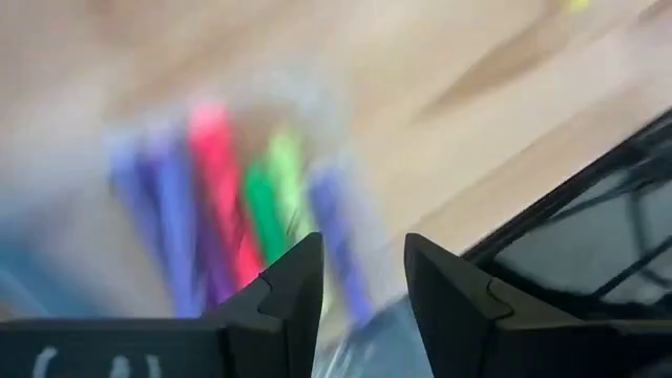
far object point (515, 216) vs point (509, 28): point (515, 216)
camera depth of point (141, 200): 20.0 centimeters
distant one of point (46, 91), point (160, 258): point (160, 258)
point (469, 56) → point (565, 251) length: 20.0 centimeters
point (565, 251) z distance from camera: 30.1 centimeters
dist point (46, 91) to point (515, 216): 31.9 centimeters
sensor-to-point (469, 56) distance: 22.0 centimeters
straight-line distance point (141, 200) to point (509, 28): 25.5 centimeters
